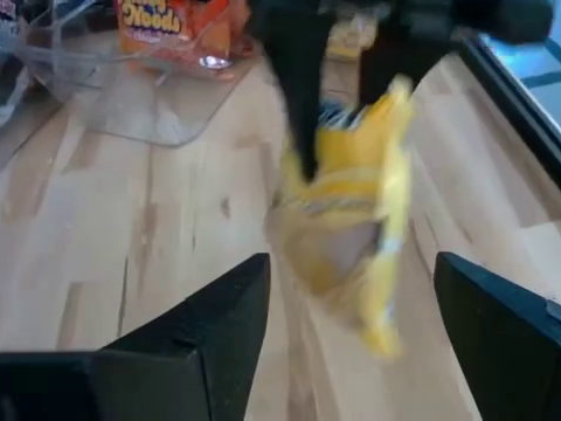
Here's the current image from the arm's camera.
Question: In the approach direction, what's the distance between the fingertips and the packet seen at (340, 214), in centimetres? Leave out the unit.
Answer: 5.7

